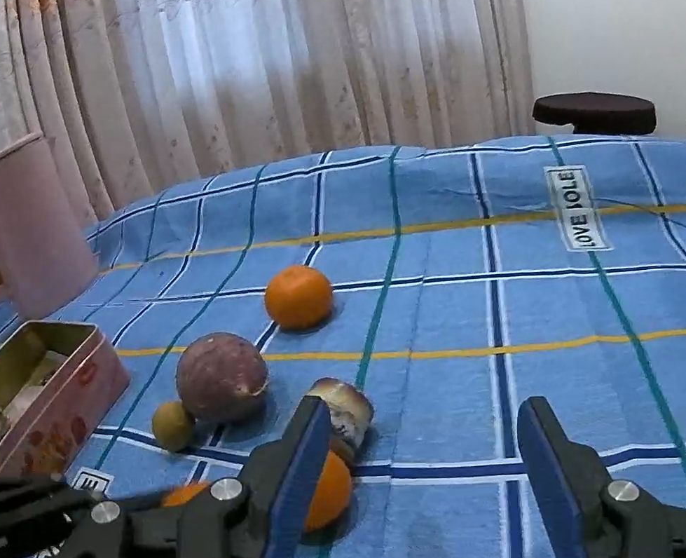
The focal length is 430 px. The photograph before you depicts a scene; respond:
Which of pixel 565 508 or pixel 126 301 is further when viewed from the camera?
pixel 126 301

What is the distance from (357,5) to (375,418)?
1.553 metres

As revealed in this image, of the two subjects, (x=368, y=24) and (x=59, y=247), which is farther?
(x=368, y=24)

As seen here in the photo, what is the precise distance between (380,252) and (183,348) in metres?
0.176

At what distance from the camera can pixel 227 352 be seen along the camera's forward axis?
213mm

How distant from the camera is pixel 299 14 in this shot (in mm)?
1263

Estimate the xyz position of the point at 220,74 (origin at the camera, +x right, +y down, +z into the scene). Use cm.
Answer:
(-40.0, -62.3, 118.9)

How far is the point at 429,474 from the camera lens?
166mm

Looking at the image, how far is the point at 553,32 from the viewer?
193.1cm

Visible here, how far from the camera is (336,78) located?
136.3 centimetres

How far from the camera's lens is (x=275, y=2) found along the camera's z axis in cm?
117.9

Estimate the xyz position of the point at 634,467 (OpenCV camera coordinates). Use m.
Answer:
(0.114, 0.076, 0.131)

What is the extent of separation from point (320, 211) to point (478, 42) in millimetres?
1874

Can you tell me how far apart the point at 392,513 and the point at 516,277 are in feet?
0.607

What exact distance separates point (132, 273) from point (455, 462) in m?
0.436

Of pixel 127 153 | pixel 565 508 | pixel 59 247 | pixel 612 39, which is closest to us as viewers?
pixel 565 508

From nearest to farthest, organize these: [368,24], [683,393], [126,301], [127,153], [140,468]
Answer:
1. [683,393]
2. [140,468]
3. [126,301]
4. [127,153]
5. [368,24]

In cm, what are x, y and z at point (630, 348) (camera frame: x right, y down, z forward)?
(14.9, 3.6, 18.7)

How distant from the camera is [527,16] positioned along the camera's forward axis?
1.968 m

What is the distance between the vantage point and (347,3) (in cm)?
131.8

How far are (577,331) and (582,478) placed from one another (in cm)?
16.5

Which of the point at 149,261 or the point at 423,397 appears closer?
the point at 423,397

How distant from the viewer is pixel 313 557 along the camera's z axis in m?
0.146
